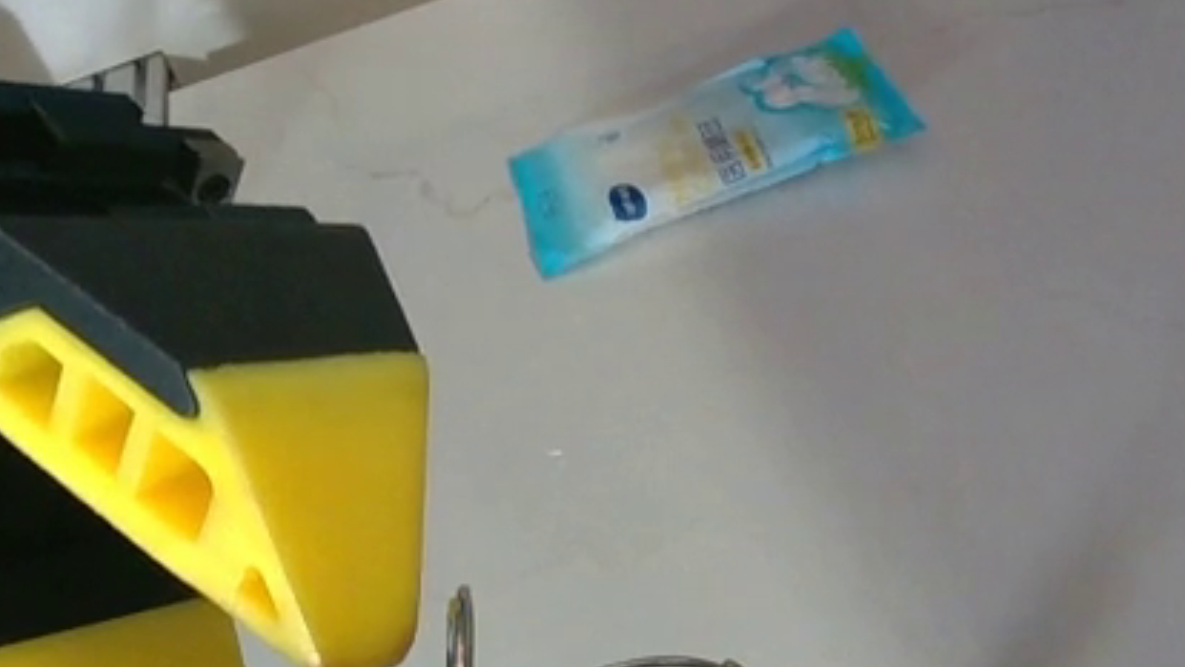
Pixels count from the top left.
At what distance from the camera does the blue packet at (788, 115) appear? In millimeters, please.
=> Looks like 502 millimeters.
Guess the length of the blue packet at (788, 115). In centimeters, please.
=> About 17.6 centimeters, I think.
